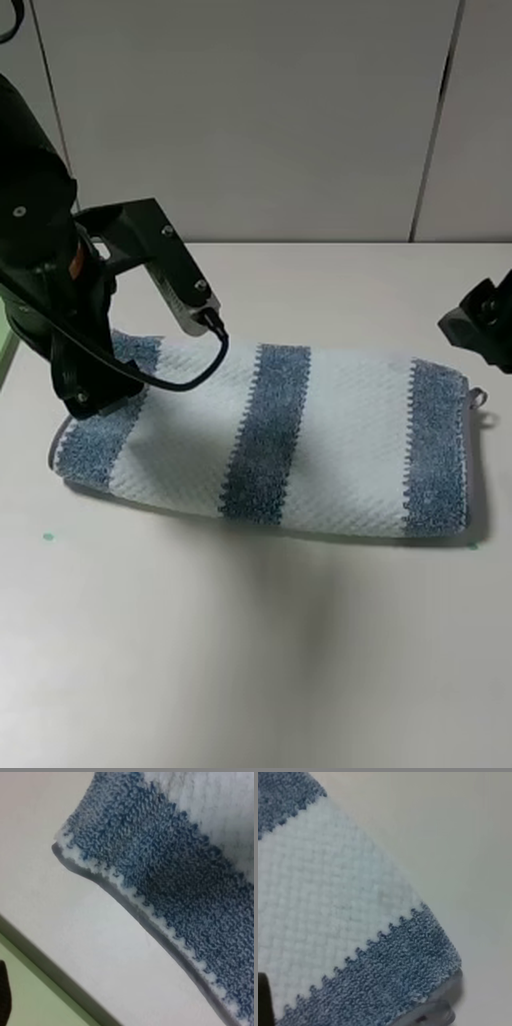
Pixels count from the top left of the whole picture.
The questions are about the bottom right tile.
Query: Can you tell me the distance from the gripper's fingers to the towel located at (x=301, y=917)?
Result: 15.8 cm from the fingertips.
